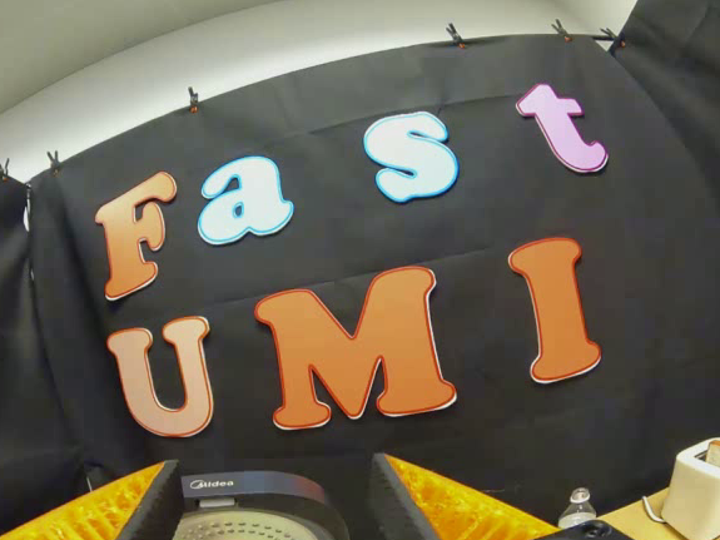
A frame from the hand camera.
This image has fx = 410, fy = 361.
**Question:** Measure the straight-line distance from the spot at pixel (x=410, y=342) to the spot at pixel (x=59, y=303).
A: 1.50 m
B: 0.95 m
C: 0.38 m
D: 0.60 m
**Answer:** B

**Question:** Compare the depth of the spot at pixel (x=209, y=431) and the spot at pixel (x=59, y=303); which is closer to the camera?
A: the spot at pixel (x=209, y=431)
B: the spot at pixel (x=59, y=303)
**Answer:** A

**Question:** Report the point-to-point distance between the spot at pixel (x=209, y=431) and the spot at pixel (x=15, y=57).
A: 4.96 m
B: 2.13 m
C: 3.25 m
D: 1.40 m
**Answer:** B

**Question:** how about the spot at pixel (x=410, y=342), is it farther than 0.38 m from the camera
A: No
B: Yes
**Answer:** B

**Question:** So how far away from us is the spot at pixel (x=15, y=57) in this picture?
A: 1.74 m
B: 1.14 m
**Answer:** B

**Question:** What is the direct line distance between the spot at pixel (x=149, y=243) and the spot at pixel (x=70, y=14)?
A: 0.76 m
B: 1.53 m
C: 3.08 m
**Answer:** B

**Question:** Which one is more in the foreground, the spot at pixel (x=149, y=243) or the spot at pixel (x=70, y=14)?
A: the spot at pixel (x=149, y=243)
B: the spot at pixel (x=70, y=14)
**Answer:** A

**Question:** How far from the camera would you say the spot at pixel (x=69, y=251) is?
A: 5.91 m
B: 3.20 m
C: 0.94 m
D: 1.74 m
**Answer:** C

